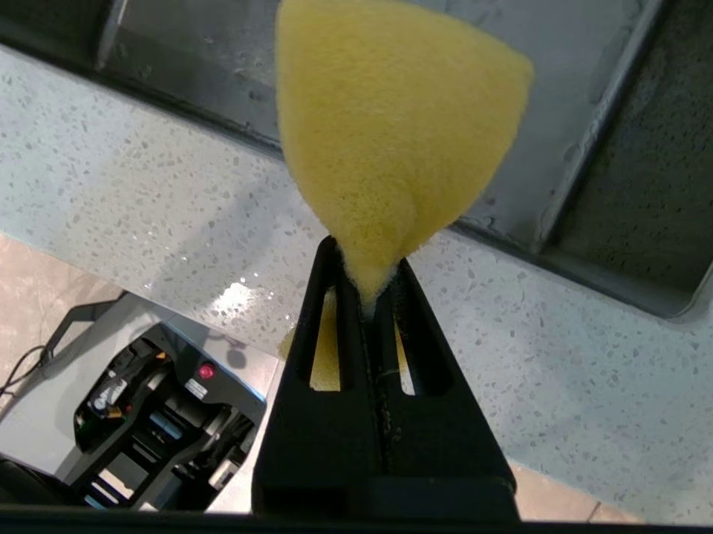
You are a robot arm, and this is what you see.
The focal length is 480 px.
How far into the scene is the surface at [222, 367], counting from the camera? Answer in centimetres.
About 94.6 centimeters.
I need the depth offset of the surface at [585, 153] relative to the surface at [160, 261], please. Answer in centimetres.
About 20.5 centimeters.
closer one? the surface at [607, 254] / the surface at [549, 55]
The surface at [607, 254].
